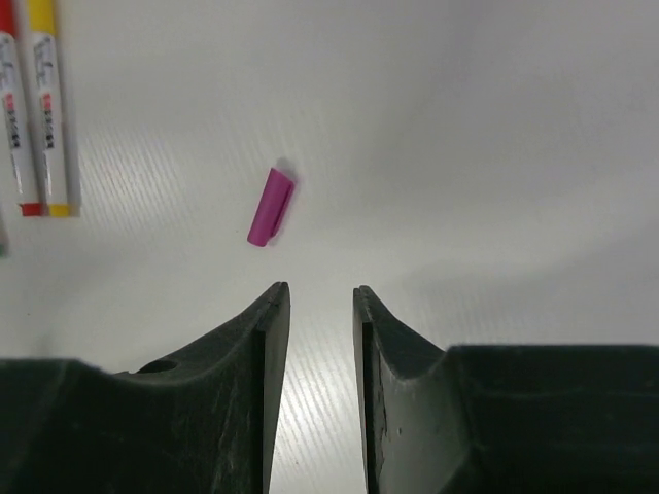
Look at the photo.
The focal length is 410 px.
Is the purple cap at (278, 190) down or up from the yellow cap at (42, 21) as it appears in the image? down
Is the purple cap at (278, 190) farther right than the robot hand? nope
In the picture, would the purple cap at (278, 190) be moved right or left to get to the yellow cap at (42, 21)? left
